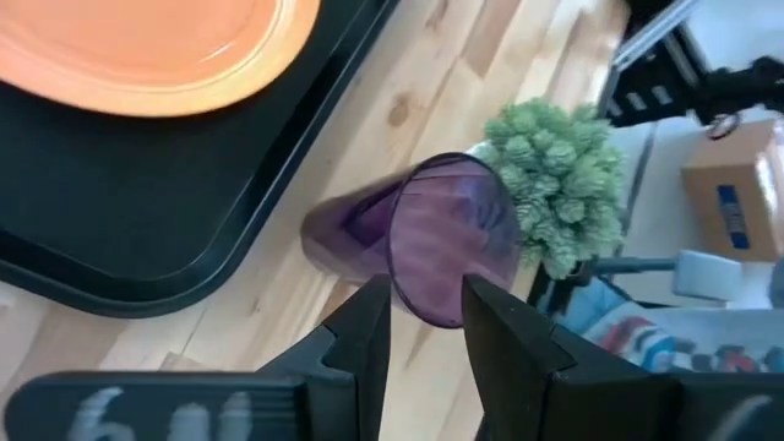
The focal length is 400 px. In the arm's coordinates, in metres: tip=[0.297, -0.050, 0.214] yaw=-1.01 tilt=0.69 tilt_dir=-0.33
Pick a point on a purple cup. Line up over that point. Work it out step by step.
Purple cup: pixel (423, 228)
Where the gripper would land: (248, 267)
Error right in the picture ≈ 0.048 m
Error up in the picture ≈ 0.023 m
Picture right, in the arm's axes = (cos(yaw), sin(yaw)) = (cos(-1.01), sin(-1.01)) = (0.532, -0.847)
Picture up, in the arm's axes = (-sin(yaw), cos(yaw)) = (0.847, 0.532)
Move = error right × picture right + error up × picture up = 0.048 × (0.532, -0.847) + 0.023 × (0.847, 0.532) = (0.045, -0.028) m
Goal = tip + move = (0.297, -0.050) + (0.045, -0.028) = (0.342, -0.078) m
Distance to move = √(0.045² + (-0.028)²) = 0.053 m
Lined up before the move (within 0.02 m)? 0.053 ≥ 0.02, so no
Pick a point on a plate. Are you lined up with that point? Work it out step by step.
Plate: pixel (124, 56)
Where the gripper would land: (248, 267)
Error right in the picture ≈ -0.082 m
Error up in the picture ≈ 0.136 m
Picture right, in the arm's axes = (cos(yaw), sin(yaw)) = (cos(-1.01), sin(-1.01)) = (0.532, -0.847)
Picture up, in the arm's axes = (-sin(yaw), cos(yaw)) = (0.847, 0.532)
Move = error right × picture right + error up × picture up = -0.082 × (0.532, -0.847) + 0.136 × (0.847, 0.532) = (0.072, 0.142) m
Goal = tip + move = (0.297, -0.050) + (0.072, 0.142) = (0.369, 0.092) m
Distance to move = √(0.072² + 0.142²) = 0.159 m
Lined up (within 0.02 m)? 0.159 ≥ 0.02, so no
